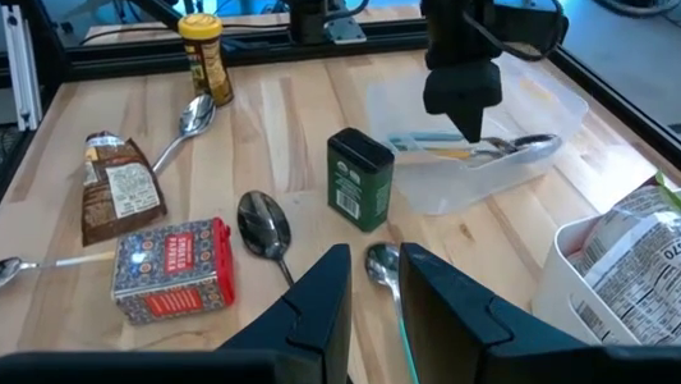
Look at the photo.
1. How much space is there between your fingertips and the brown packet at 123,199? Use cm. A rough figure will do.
38cm.
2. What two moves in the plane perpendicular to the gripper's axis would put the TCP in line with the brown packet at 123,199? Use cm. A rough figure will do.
Left: 23cm, then down: 9cm.
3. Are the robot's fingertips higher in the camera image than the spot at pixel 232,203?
No.
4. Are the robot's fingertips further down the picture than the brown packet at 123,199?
Yes.
